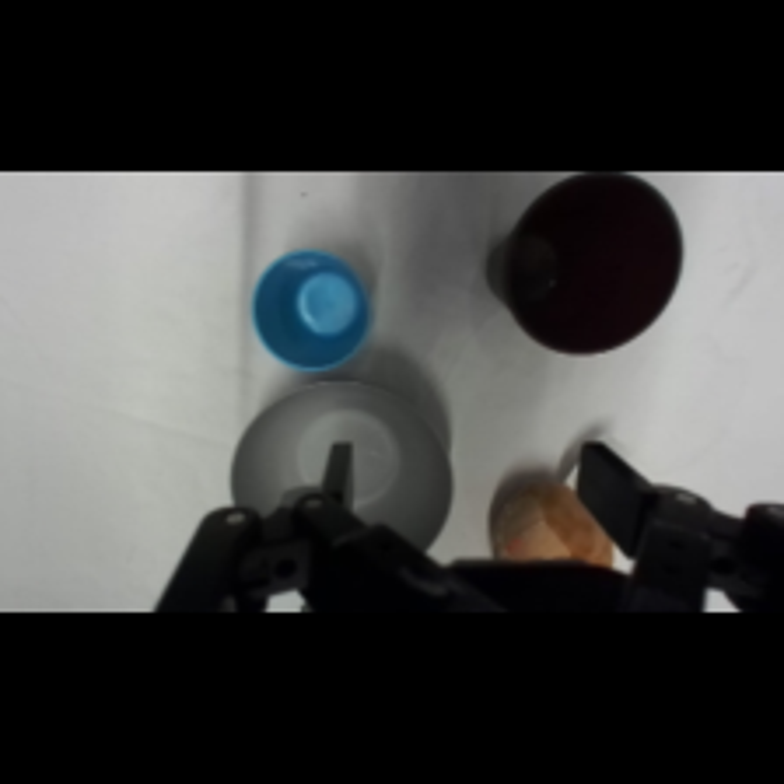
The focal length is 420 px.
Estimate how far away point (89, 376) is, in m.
0.380
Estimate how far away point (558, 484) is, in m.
0.360
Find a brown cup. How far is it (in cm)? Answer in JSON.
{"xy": [596, 260], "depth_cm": 29.1}
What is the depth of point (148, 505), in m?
0.412
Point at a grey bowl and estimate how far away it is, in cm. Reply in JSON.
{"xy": [400, 470], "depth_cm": 38.7}
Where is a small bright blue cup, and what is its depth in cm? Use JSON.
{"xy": [313, 313], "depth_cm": 35.8}
